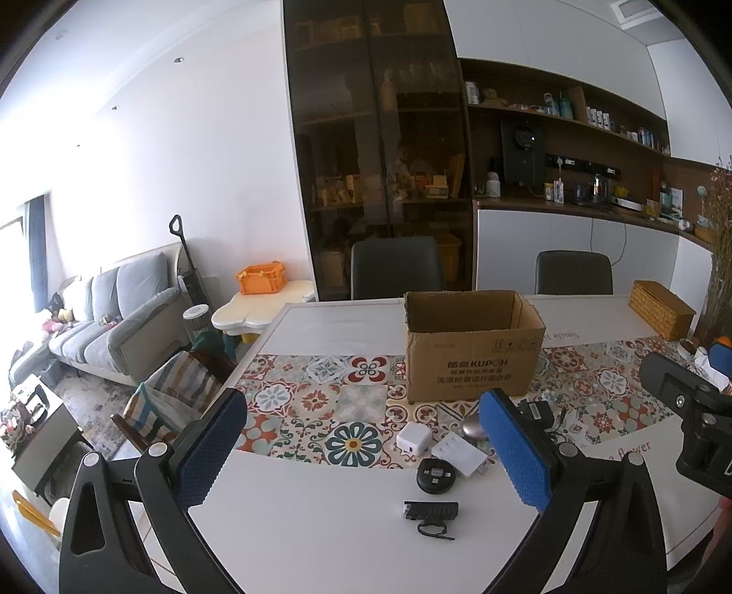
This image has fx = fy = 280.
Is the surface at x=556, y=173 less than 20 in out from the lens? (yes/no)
No.

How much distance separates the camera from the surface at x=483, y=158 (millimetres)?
Roughly 1350 mm.

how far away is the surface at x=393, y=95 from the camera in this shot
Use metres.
Roughly 1.048 m.

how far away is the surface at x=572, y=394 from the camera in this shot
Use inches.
Roughly 16.6 in.

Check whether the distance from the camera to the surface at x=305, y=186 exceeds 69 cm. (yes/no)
Yes.

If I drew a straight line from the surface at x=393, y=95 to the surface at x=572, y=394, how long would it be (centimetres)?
Roughly 137.0 cm.

